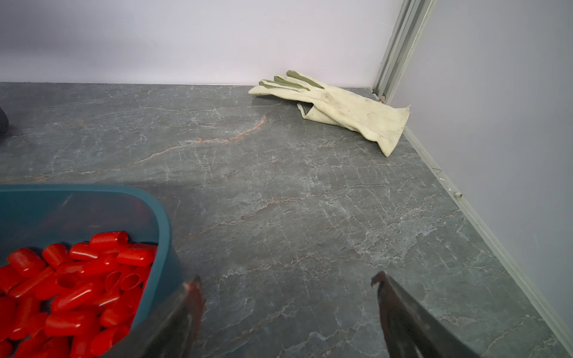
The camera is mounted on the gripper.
Input: How far away along the pointing direction is the cream cloth glove seen at (x=341, y=108) from the gripper fingertips?
Output: 25.2 cm
Input: How far away along the pointing direction is the dark blue rectangular plastic tray seen at (x=164, y=223) from the gripper fingertips?
Output: 3.6 cm
Input: Determine if the cream cloth glove seen at (x=341, y=108) is positioned left of the end effector. Return a boolean.
Output: false
Input: Find the gripper displacement, left-right and up-down in the camera view, that aligns it with the dark blue rectangular plastic tray seen at (x=164, y=223).
Output: left: 7.8 cm, up: 0.7 cm
Input: Quick one: in the hand's frame, is the cream cloth glove seen at (x=341, y=108) up or down from the tool line, and how far?
Output: up: 3.5 cm
